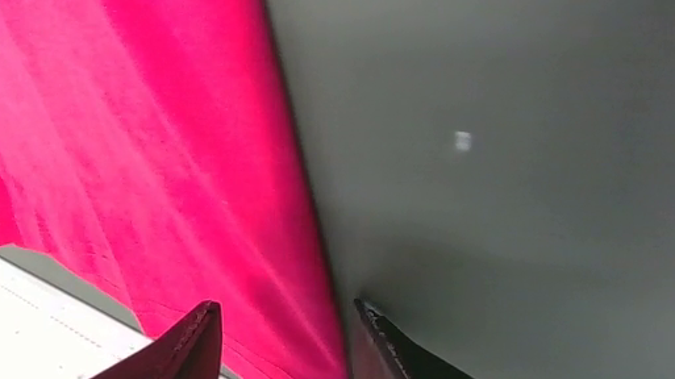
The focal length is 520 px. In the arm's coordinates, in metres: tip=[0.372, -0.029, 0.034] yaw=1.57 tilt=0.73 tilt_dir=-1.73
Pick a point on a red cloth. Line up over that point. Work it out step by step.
Red cloth: pixel (83, 82)
Where the gripper would land: (297, 303)
Error right in the image ≈ -0.093 m
Error up in the image ≈ 0.040 m
Image right, in the arm's axes = (cos(yaw), sin(yaw)) = (cos(1.57), sin(1.57)) = (0.001, 1.000)
Image up, in the arm's axes = (-sin(yaw), cos(yaw)) = (-1.000, 0.001)
Move = error right × image right + error up × image up = -0.093 × (0.001, 1.000) + 0.040 × (-1.000, 0.001) = (-0.040, -0.093) m
New position = tip + move = (0.372, -0.029) + (-0.040, -0.093) = (0.332, -0.122) m
Distance to move = √((-0.040)² + (-0.093)²) = 0.101 m
Lined up to begin with (within 0.02 m)? 0.101 ≥ 0.02, so no
